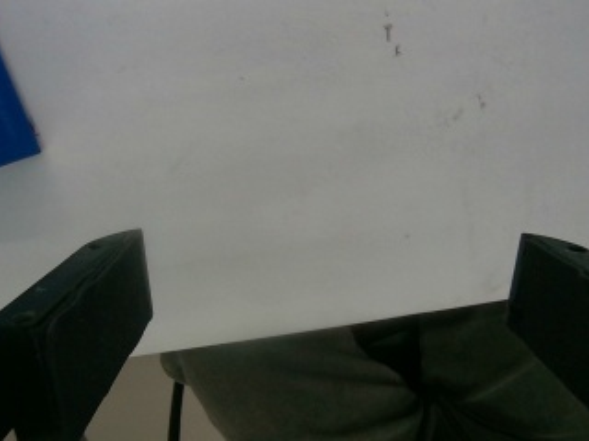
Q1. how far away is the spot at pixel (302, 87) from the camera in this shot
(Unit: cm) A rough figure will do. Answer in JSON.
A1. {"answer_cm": 20}

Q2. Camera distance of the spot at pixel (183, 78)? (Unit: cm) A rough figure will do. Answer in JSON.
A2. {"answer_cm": 19}

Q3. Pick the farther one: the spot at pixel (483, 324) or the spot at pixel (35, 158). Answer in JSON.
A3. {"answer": "spot at pixel (483, 324)"}

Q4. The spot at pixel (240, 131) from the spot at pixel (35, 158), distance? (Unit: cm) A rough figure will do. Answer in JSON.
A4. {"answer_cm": 11}

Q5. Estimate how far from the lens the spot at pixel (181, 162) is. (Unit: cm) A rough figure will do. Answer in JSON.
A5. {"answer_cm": 21}

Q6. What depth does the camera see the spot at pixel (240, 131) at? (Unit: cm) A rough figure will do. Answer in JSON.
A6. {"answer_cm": 20}

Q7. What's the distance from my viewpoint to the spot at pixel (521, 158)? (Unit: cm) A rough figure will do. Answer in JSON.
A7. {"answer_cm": 22}

